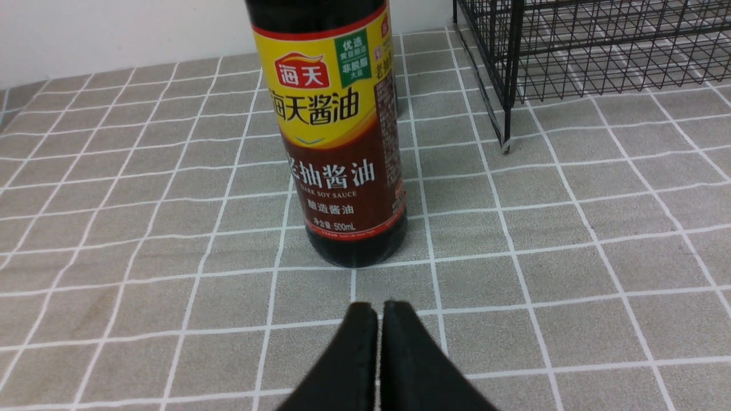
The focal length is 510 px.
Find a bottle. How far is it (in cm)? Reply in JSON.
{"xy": [323, 37], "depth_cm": 21.1}
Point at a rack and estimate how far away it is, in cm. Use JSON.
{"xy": [562, 47], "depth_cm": 47.8}
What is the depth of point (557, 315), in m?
0.272
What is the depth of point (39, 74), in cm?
57.0
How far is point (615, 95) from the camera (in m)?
0.422
